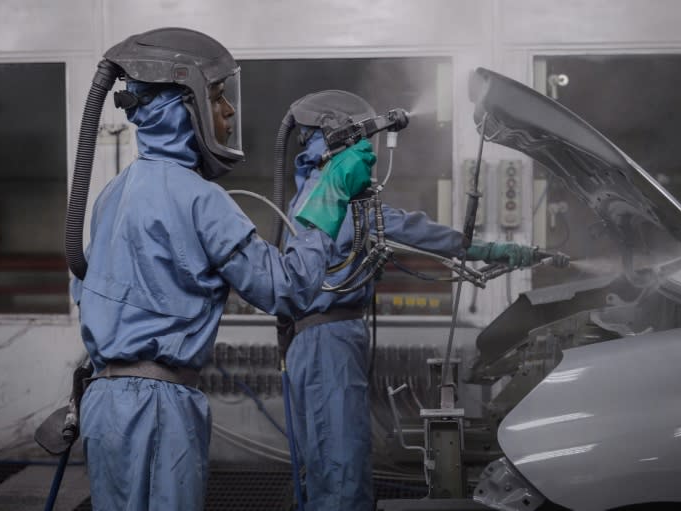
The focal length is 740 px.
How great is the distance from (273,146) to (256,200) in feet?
1.51

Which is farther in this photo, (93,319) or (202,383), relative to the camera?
(202,383)

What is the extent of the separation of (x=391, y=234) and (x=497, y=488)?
1.65m

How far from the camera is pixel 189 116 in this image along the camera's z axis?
2.08 metres

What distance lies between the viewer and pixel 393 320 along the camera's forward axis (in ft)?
15.1

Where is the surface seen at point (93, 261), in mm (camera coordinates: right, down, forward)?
(-668, 16, 1997)

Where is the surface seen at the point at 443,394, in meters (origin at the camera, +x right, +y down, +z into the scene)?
(0.35, 0.47, 2.50)

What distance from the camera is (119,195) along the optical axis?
6.78 ft

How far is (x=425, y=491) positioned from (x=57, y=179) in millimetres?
4797

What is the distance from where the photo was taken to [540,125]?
2106mm

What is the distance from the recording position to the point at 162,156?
6.87 ft

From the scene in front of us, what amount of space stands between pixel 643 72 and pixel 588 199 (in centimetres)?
390

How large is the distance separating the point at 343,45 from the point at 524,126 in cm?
246

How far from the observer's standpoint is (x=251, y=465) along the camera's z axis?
15.2 ft

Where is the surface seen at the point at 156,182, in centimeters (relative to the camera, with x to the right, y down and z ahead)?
(-50, -20, 199)

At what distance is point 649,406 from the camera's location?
1858 mm

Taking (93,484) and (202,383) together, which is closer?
(93,484)

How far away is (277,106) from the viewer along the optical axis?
568 centimetres

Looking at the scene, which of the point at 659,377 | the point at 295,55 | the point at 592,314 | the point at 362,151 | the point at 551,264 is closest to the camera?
the point at 659,377

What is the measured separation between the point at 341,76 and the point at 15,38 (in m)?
2.16

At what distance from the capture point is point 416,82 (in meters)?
4.65

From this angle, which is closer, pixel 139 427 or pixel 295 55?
pixel 139 427

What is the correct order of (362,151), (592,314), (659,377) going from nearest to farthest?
1. (659,377)
2. (362,151)
3. (592,314)
